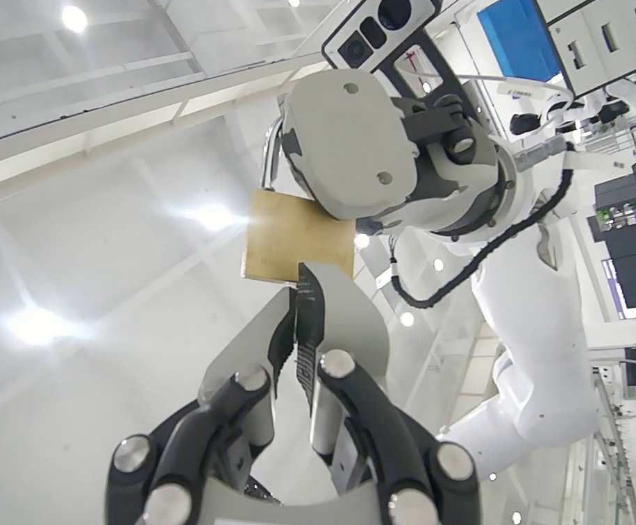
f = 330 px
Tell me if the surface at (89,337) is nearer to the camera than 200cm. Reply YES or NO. NO
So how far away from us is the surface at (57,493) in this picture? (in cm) ~243.8cm
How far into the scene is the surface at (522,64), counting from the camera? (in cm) ~176.1cm
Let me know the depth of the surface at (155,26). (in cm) ~381.3cm
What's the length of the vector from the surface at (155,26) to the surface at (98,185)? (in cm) ~222.0cm
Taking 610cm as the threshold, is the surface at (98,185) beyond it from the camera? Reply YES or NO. NO
